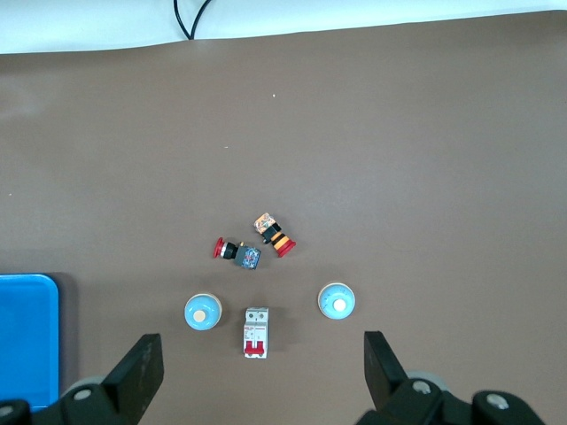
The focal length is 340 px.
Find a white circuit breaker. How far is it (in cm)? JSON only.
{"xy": [257, 314], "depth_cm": 56.9}
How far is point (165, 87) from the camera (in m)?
0.626
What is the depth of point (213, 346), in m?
0.608
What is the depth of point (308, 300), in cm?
61.0
